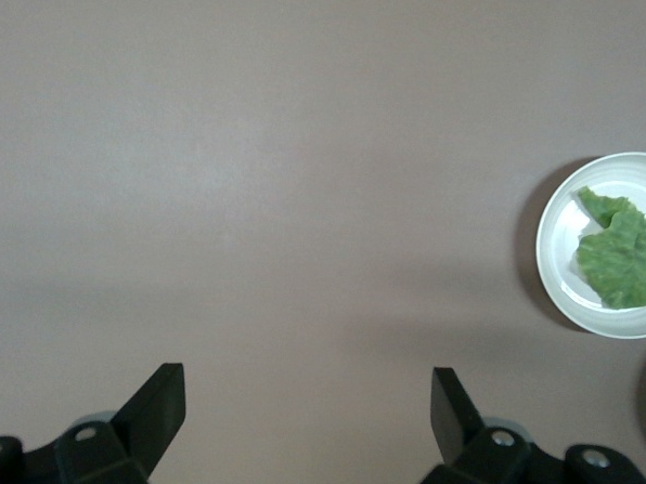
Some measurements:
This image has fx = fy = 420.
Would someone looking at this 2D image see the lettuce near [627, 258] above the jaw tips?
Yes.
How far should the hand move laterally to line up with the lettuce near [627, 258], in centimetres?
32.1 centimetres to the right to line up with the lettuce near [627, 258].
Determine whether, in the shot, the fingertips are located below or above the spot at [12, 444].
In the shot, the fingertips are above the spot at [12, 444].
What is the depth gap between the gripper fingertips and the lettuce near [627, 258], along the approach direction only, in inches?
Approximately 11.1 inches.
